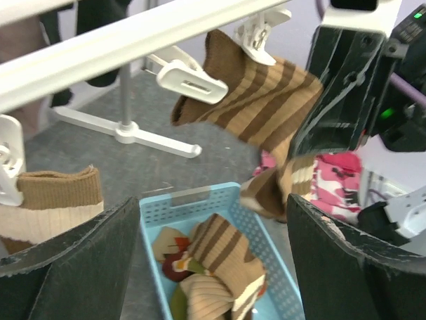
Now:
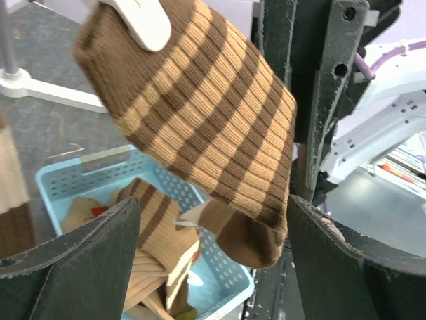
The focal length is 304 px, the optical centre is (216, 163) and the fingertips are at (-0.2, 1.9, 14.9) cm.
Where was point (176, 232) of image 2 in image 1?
[244, 263]
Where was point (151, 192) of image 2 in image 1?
[225, 226]
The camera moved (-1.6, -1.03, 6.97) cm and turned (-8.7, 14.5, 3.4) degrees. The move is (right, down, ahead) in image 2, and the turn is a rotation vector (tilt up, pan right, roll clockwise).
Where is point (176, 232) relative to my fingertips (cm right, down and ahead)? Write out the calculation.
Same point in image 1: (244, 263)
Lens distortion: small
Corrected for the turn = (244, 263) rotated by (8.7, -14.5, -3.4) degrees = (171, 215)
Parallax in y = 215 − 232 = -17 px
Pixels from centre = 215 − 163 = 52 px
Depth = (focal length × move down − pixels from centre × move ahead) ÷ parallax = (304 × (-1.03) − 52 × 6.97) ÷ (-17) = (-313.12 − 362.44) ÷ (-17) = -675.56 ÷ (-17) = 39.7 cm
Right of the camera = (x − centre x) × depth ÷ focal length = (176 − 216) × 39.7 ÷ 304 = -5.2 cm
Down from the camera = (y − centre y) × depth ÷ focal length = (232 − 163) × 39.7 ÷ 304 = 9.0 cm
Offset = (right, down, depth) − fingertips = (-5.2, 9.0, 39.7) − (-0.2, 1.9, 14.9) = (-5.0, 7.1, 24.8) cm
Would the fingertips close on that exact spot? no
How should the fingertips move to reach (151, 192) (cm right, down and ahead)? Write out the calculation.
Same point in image 1: (225, 226)
Lens distortion: small
Corrected for the turn = (225, 226) rotated by (8.7, -14.5, -3.4) degrees = (150, 181)
Parallax in y = 181 − 192 = -11 px
Pixels from centre = 181 − 163 = 18 px
Depth = (focal length × move down − pixels from centre × move ahead) ÷ parallax = (304 × (-1.03) − 18 × 6.97) ÷ (-11) = (-313.12 − 125.46) ÷ (-11) = -438.58 ÷ (-11) = 39.9 cm
Right of the camera = (x − centre x) × depth ÷ focal length = (151 − 216) × 39.9 ÷ 304 = -8.5 cm
Down from the camera = (y − centre y) × depth ÷ focal length = (192 − 163) × 39.9 ÷ 304 = 3.8 cm
Offset = (right, down, depth) − fingertips = (-8.5, 3.8, 39.9) − (-0.2, 1.9, 14.9) = (-8.3, 1.9, 25.0) cm
Would the fingertips close on that exact spot? no
